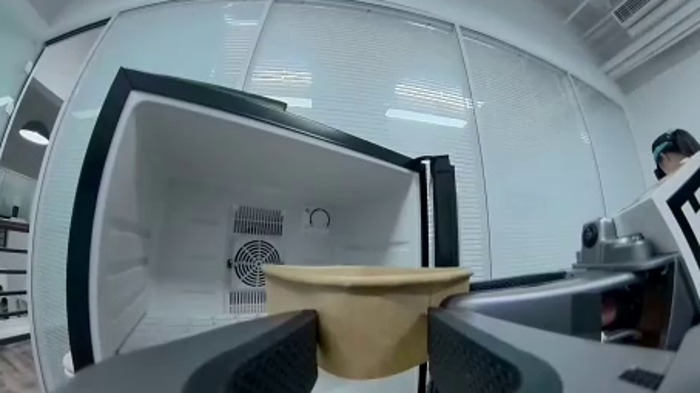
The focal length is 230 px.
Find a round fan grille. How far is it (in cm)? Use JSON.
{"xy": [252, 255], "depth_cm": 37.0}
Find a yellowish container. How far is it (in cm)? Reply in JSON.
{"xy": [372, 310], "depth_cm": 9.0}
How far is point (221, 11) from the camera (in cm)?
90.6
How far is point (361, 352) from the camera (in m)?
0.09
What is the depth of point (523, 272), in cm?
93.9
